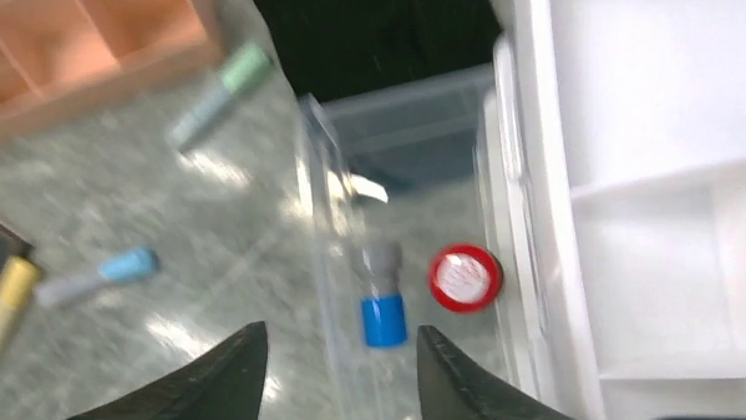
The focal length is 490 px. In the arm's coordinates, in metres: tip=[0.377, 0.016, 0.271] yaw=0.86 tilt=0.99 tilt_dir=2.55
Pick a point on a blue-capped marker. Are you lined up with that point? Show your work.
Blue-capped marker: pixel (382, 303)
Spot straight below the gripper: (394, 330)
Error right in the image: about -0.007 m
Error up in the image: about 0.017 m
Image right, in the arm's axes = (cos(yaw), sin(yaw)) = (cos(0.86), sin(0.86)) = (0.652, 0.758)
Image up, in the arm's axes = (-sin(yaw), cos(yaw)) = (-0.758, 0.652)
Move = error right * image right + error up * image up = -0.007 * (0.652, 0.758) + 0.017 * (-0.758, 0.652) = (-0.017, 0.006) m
New position = tip + move = (0.377, 0.016) + (-0.017, 0.006) = (0.360, 0.022) m
Length of the move = sqrt((-0.017)^2 + 0.006^2) = 0.018 m
Lined up (within 0.02 m)? 0.018 < 0.02, so yes
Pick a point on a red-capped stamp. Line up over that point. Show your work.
Red-capped stamp: pixel (465, 278)
Spot straight below the gripper: (394, 330)
Error right in the image: about 0.042 m
Error up in the image: about 0.027 m
Image right, in the arm's axes = (cos(yaw), sin(yaw)) = (cos(0.86), sin(0.86)) = (0.652, 0.758)
Image up, in the arm's axes = (-sin(yaw), cos(yaw)) = (-0.758, 0.652)
Move = error right * image right + error up * image up = 0.042 * (0.652, 0.758) + 0.027 * (-0.758, 0.652) = (0.007, 0.049) m
New position = tip + move = (0.377, 0.016) + (0.007, 0.049) = (0.384, 0.065) m
Length of the move = sqrt(0.007^2 + 0.049^2) = 0.049 m
Already lined up (within 0.02 m)? 0.049 >= 0.02, so no
